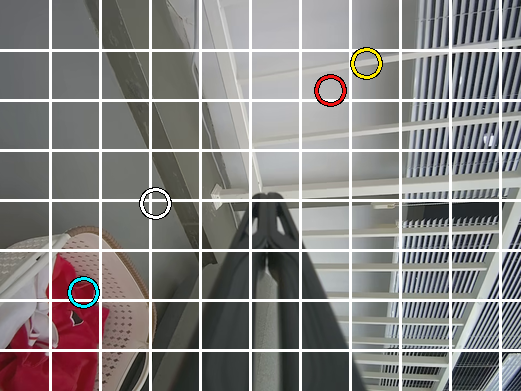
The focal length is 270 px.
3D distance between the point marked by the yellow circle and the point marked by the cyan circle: 77.7 cm.
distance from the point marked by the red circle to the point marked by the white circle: 69.4 cm.
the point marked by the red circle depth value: 92.6 cm.
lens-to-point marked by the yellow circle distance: 63.3 cm.
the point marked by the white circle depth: 74.6 cm.
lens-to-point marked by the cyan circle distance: 46.5 cm.
